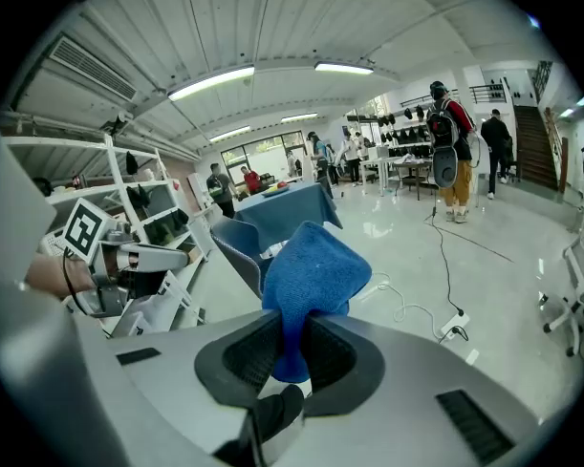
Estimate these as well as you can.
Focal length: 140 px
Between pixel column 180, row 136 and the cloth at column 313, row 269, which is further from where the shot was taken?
pixel column 180, row 136

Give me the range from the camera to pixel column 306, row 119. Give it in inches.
188.3 inches

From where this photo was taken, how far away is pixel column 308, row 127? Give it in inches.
193.8 inches

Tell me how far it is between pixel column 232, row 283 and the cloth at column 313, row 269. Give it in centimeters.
167.3 centimeters

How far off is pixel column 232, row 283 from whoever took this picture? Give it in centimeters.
153.1 centimeters

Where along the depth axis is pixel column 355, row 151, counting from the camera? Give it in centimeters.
340.7 centimeters

